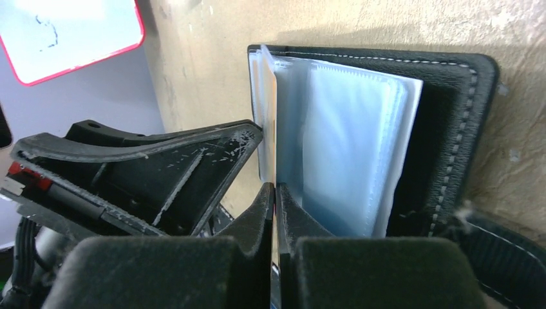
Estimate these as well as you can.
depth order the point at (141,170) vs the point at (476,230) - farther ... The point at (141,170)
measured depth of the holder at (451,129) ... 0.09 metres
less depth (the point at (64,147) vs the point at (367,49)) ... The point at (367,49)
